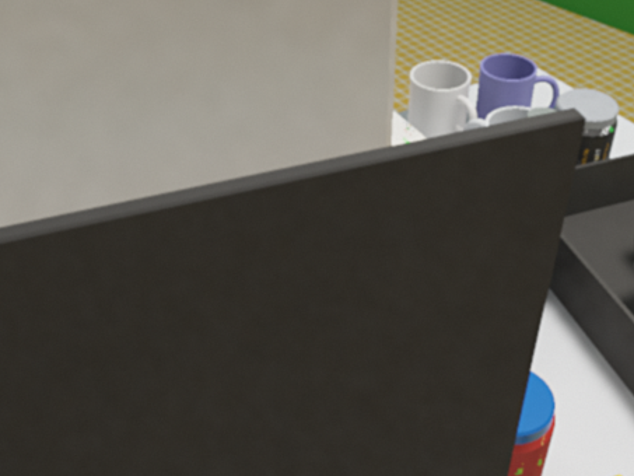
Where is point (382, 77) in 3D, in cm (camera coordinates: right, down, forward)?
(3.0, -7.2, 36.1)

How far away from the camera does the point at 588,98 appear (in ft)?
3.073

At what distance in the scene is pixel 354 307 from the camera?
0.328 meters

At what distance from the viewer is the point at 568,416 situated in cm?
75.3

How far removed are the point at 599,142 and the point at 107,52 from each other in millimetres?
709

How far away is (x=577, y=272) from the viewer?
81.6cm

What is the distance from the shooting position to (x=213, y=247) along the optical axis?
0.284 meters

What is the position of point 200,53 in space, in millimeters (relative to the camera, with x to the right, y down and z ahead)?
(-50, -80, 349)

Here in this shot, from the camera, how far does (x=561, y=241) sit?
83.1 cm

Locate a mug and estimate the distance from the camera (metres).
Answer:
[440,104], 1.053 metres

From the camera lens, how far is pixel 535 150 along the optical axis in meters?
0.304

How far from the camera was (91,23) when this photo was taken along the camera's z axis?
33.8 cm
